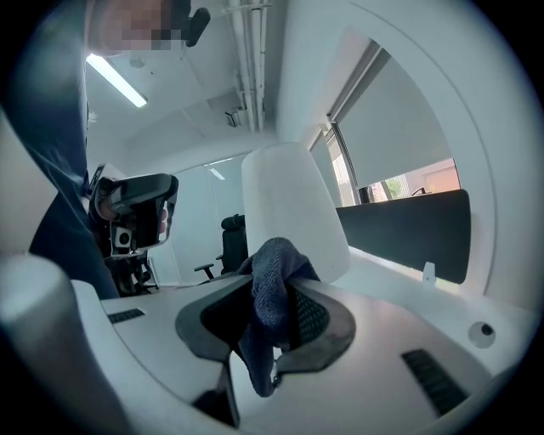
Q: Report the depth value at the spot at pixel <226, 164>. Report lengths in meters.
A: 2.56
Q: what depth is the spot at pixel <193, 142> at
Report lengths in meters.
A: 2.49
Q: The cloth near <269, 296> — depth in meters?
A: 0.08
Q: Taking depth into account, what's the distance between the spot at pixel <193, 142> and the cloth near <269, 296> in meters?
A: 3.51
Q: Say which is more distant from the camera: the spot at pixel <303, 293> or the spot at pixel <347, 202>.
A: spot at pixel <347, 202>
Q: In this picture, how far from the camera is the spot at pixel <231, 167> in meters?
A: 2.56
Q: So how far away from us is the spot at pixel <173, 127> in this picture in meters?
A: 2.41
